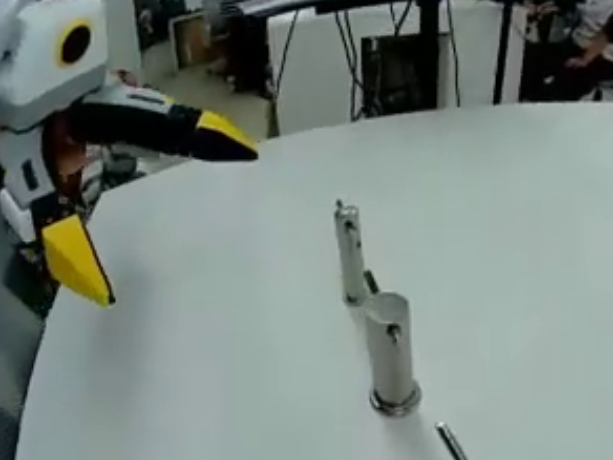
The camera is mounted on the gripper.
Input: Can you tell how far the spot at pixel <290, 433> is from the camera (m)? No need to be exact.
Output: The camera is 0.21 meters from the spot at pixel <290, 433>.
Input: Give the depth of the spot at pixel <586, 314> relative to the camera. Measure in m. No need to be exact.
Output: It's about 0.23 meters away.
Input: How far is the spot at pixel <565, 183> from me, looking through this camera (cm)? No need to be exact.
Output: The spot at pixel <565, 183> sits about 37 centimeters away.
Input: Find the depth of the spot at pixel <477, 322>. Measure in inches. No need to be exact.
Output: 10 inches, roughly.
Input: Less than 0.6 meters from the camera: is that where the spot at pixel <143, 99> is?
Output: yep
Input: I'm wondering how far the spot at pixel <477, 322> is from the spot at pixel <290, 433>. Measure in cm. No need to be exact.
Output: approx 13 centimeters
